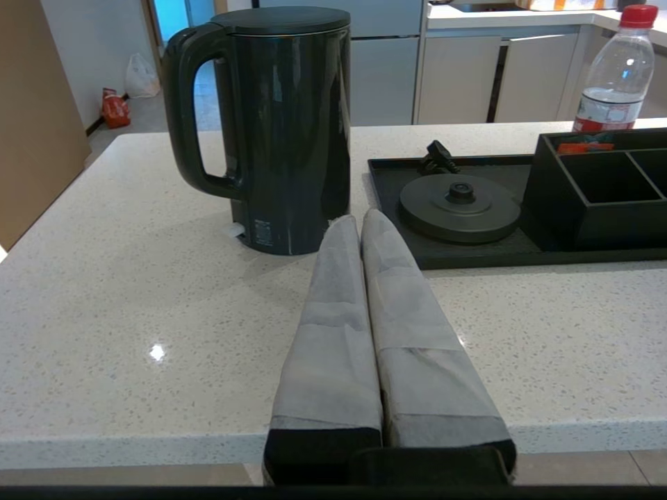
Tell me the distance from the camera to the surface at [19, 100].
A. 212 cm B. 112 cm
A
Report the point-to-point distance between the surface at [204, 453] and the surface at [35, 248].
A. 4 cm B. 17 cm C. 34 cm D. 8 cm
C
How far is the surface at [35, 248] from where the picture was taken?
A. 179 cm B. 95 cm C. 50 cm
C
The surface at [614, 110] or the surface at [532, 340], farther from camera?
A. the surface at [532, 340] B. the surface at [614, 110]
B
